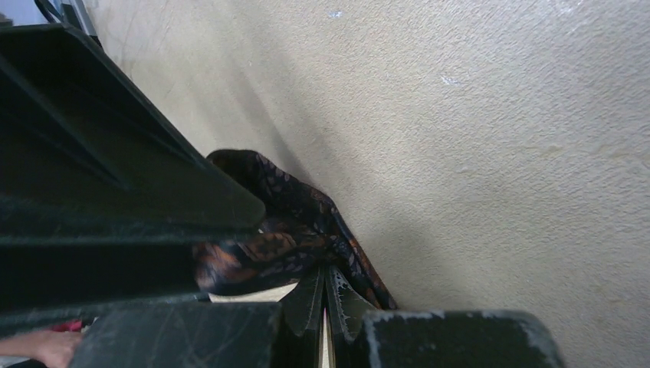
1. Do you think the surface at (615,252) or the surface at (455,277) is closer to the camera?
surface at (615,252)
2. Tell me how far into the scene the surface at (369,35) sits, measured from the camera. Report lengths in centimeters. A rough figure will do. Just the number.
12
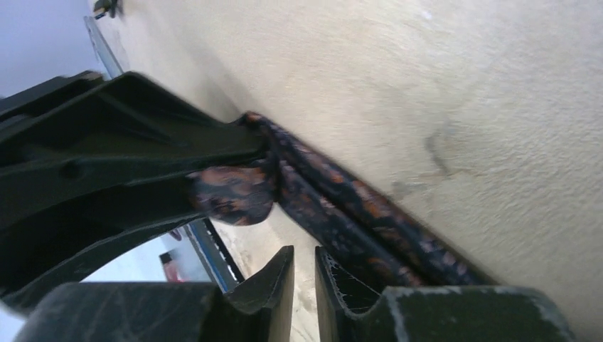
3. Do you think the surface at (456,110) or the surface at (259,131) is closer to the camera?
surface at (456,110)
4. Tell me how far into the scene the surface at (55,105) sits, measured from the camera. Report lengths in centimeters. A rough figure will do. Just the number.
14
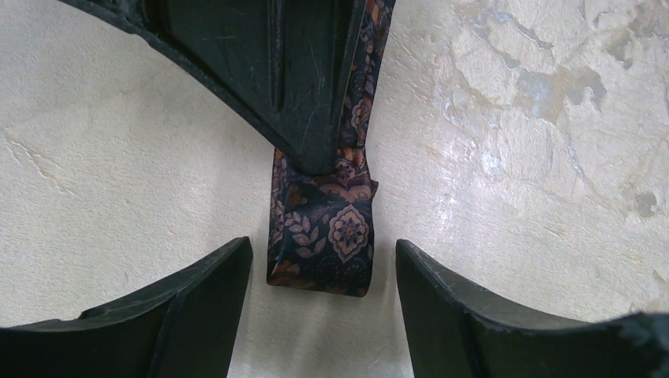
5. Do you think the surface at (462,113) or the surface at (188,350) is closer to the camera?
surface at (188,350)
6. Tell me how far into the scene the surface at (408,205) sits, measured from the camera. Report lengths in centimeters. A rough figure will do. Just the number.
16
